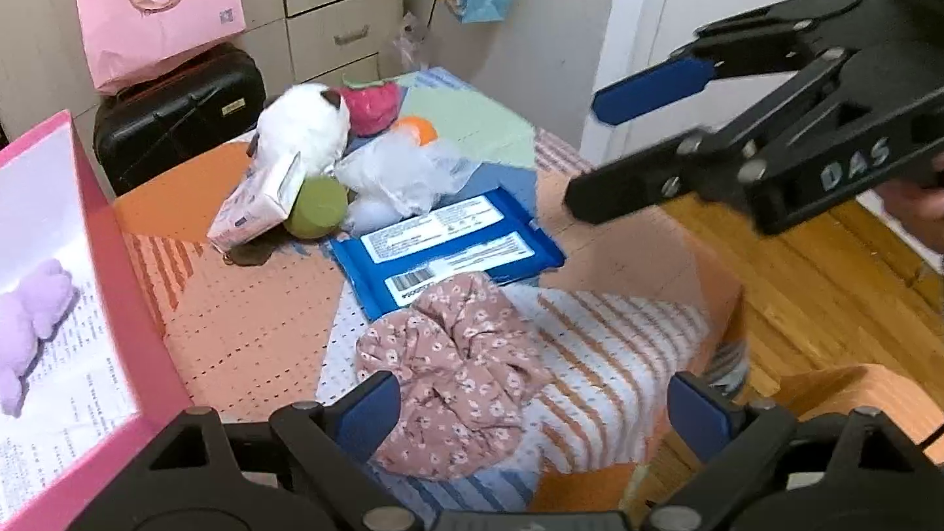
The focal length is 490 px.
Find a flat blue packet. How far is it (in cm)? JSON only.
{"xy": [452, 254], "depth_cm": 29.9}
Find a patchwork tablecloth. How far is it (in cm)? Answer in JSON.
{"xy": [262, 312], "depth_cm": 27.1}
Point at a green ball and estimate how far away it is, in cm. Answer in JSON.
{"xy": [319, 208], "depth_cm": 29.1}
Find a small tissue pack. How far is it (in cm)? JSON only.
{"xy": [259, 205], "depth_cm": 26.0}
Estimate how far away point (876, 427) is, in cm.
7.3
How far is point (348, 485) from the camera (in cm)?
6.6
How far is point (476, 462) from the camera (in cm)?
20.8
